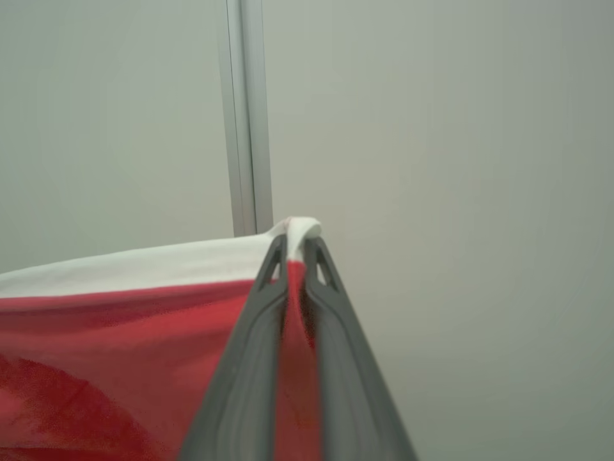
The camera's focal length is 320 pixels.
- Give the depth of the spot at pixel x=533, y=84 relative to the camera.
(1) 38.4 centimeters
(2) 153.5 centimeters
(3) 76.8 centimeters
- (1)
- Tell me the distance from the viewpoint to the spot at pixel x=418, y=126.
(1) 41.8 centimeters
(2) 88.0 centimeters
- (1)
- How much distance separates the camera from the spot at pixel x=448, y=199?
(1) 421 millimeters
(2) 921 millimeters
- (1)
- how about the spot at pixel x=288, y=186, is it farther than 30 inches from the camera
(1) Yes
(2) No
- (2)
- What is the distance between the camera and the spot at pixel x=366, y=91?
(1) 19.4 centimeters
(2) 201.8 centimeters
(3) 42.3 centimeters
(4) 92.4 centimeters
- (3)
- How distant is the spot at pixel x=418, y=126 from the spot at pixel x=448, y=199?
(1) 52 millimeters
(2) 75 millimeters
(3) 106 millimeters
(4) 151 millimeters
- (3)
